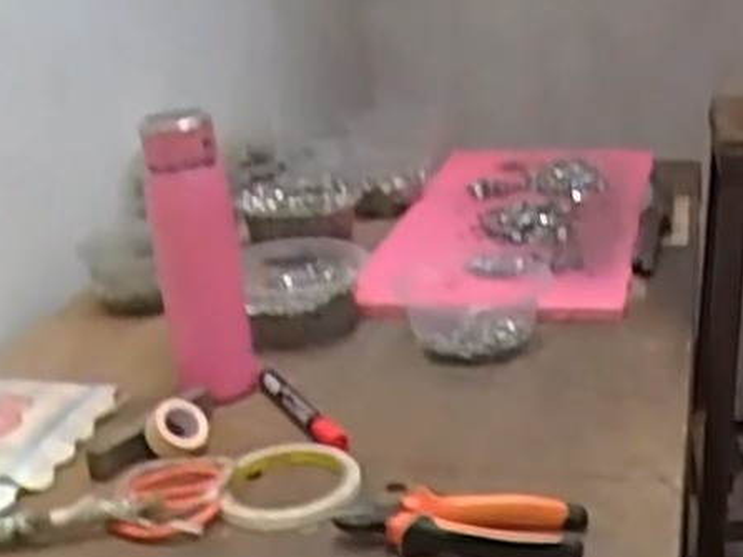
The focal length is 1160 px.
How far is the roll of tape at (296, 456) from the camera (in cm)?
77.3
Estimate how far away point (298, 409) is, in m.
0.868
